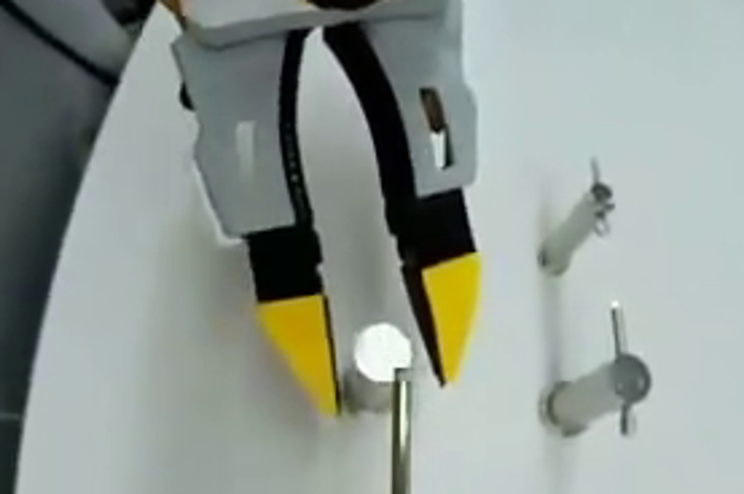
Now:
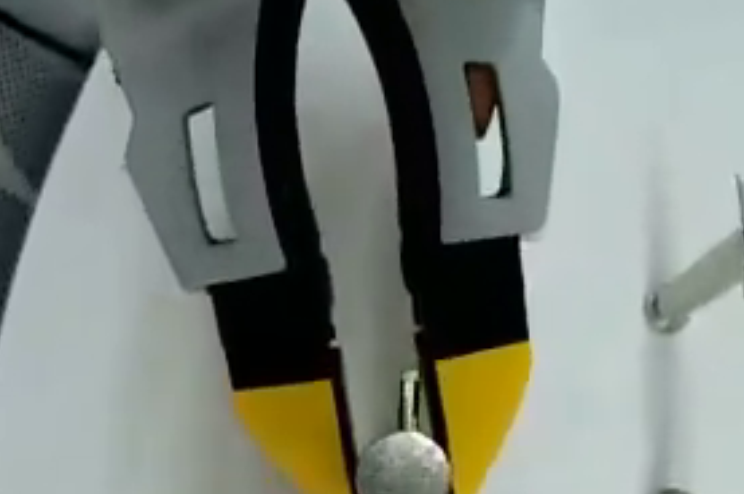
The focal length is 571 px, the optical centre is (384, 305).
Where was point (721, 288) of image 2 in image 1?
[584, 233]
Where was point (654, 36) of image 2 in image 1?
[551, 65]
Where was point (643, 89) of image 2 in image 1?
[539, 106]
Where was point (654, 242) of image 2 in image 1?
[542, 212]
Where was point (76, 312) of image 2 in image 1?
[119, 265]
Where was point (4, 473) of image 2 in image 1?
[56, 389]
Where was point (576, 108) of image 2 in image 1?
[487, 120]
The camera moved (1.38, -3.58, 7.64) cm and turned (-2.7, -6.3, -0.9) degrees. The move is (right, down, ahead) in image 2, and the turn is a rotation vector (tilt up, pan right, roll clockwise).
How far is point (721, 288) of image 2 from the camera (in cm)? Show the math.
Same point in image 1: (584, 233)
Lens distortion: too large to triangulate
Depth by eye ≈ 14.7 cm
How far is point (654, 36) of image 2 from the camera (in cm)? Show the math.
Same point in image 1: (551, 65)
Lens distortion: too large to triangulate
Depth by eye ≈ 22.7 cm
